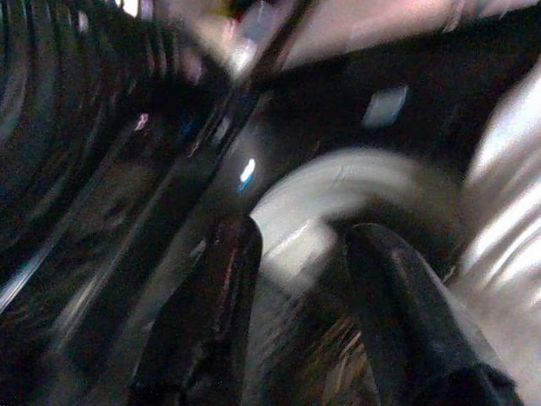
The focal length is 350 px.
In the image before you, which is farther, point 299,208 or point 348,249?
point 299,208

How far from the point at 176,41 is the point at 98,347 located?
0.332 meters

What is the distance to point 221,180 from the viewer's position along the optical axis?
0.438 meters

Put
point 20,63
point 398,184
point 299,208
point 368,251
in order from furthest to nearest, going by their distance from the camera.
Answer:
1. point 299,208
2. point 398,184
3. point 20,63
4. point 368,251

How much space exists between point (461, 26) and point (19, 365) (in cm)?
49.0

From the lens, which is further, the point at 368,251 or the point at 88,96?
the point at 88,96

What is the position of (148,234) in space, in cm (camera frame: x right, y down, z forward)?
(-14.2, 3.5, 38.9)

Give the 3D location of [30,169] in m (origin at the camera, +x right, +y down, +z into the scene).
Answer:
(-0.208, -0.029, 0.292)

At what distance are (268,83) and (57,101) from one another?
0.243 meters

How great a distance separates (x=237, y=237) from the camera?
83 millimetres

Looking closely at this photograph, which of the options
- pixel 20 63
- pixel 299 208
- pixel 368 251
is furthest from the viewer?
pixel 299 208

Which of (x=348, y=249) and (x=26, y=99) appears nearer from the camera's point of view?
(x=348, y=249)

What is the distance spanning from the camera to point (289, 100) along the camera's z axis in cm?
43.6

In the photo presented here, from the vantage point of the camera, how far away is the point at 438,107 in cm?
31.9

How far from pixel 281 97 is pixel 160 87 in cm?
15.4

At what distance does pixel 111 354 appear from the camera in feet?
1.217

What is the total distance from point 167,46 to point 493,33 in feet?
0.968

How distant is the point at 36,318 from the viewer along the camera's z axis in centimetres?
32.0

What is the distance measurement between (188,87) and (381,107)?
0.691 ft

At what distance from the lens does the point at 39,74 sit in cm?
28.2

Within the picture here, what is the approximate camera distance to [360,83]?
366 mm

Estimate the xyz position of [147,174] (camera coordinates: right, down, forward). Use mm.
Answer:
(-136, -31, 370)

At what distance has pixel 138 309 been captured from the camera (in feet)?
1.291
